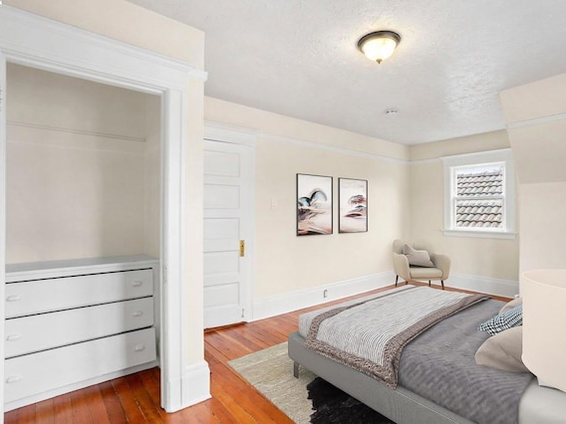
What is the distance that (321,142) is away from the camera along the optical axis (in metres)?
4.72

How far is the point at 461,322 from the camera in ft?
7.49

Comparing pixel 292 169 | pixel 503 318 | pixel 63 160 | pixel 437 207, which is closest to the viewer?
pixel 503 318

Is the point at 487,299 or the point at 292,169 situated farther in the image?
the point at 292,169

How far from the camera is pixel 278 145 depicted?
4242mm

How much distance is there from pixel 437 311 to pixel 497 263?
338cm

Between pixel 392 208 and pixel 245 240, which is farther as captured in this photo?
pixel 392 208

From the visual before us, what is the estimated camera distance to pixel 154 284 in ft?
9.09

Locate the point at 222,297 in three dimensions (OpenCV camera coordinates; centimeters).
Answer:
(-71, 101, 373)

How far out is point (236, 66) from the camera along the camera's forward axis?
286cm

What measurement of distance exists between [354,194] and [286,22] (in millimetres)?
3340

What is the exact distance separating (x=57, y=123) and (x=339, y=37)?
2.50 metres

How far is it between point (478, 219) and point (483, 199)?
34 cm

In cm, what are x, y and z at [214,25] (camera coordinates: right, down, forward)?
(-49, -133, 224)

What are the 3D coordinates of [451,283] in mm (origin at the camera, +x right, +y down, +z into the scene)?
(2976, 1254, 5550)

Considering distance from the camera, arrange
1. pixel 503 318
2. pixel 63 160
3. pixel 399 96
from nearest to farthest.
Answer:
1. pixel 503 318
2. pixel 63 160
3. pixel 399 96

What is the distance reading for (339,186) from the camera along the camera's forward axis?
194 inches

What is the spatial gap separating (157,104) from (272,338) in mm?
2637

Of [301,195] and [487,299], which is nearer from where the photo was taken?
[487,299]

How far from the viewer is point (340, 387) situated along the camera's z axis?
7.00 feet

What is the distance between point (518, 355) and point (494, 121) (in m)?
3.91

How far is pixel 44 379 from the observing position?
2231 millimetres

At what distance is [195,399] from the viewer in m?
2.22
